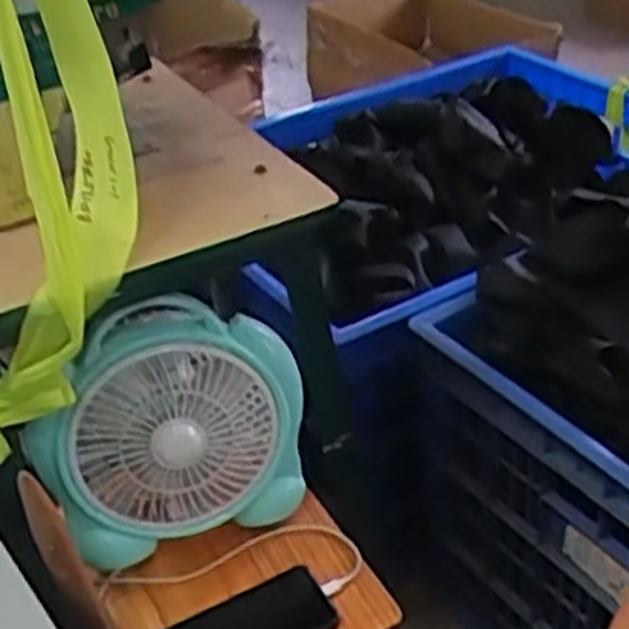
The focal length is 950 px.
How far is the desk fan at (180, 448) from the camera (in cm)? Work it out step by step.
Edge pixels: (20, 431), (299, 431)
Real size ~ 26.2 cm
Apparent size = 299 - 20 = 279 px
Depth = focal length * real size / apparent size = 950 * 26.2 / 279 = 89.2 cm
